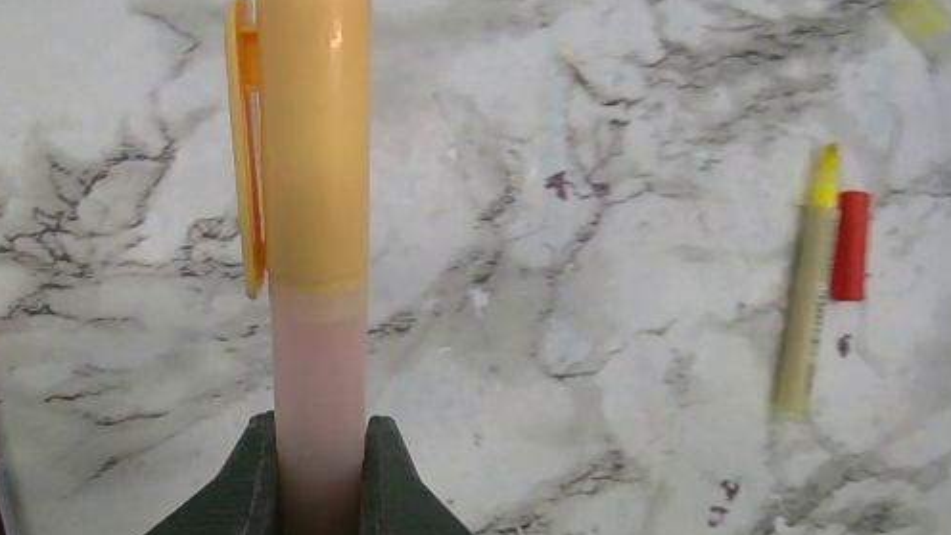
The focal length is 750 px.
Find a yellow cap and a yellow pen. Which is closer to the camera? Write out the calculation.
Yellow cap: pixel (296, 60), depth ~ 8.9 cm
Yellow pen: pixel (808, 296), depth ~ 27.8 cm
Comparison: 8.9 < 27.8
Closer: yellow cap
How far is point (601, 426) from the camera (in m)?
0.253
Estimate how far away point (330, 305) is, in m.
0.102
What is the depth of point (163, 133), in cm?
19.0
